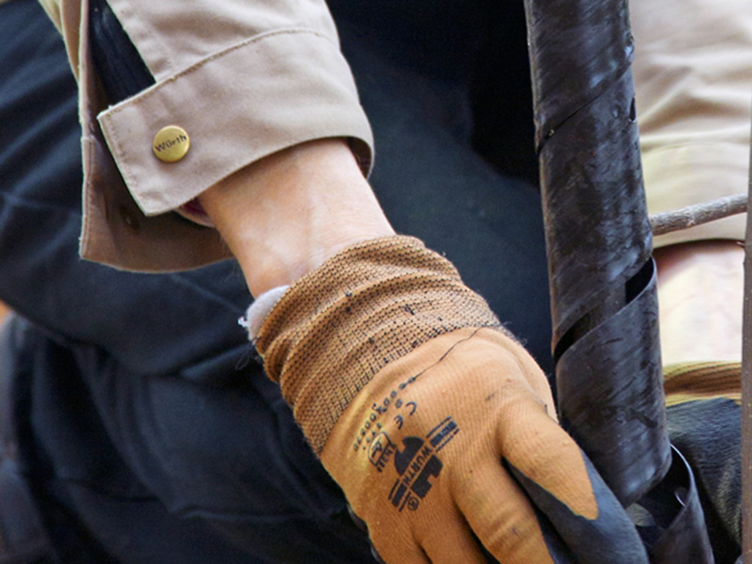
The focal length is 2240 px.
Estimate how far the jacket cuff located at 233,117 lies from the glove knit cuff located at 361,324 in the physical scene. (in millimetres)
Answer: 117 mm.
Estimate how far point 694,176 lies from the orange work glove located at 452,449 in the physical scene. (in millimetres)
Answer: 271 mm.
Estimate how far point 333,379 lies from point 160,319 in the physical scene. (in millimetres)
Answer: 304 mm.
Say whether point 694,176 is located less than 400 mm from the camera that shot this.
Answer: No.
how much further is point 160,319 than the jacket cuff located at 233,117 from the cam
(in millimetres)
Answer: 223 mm.
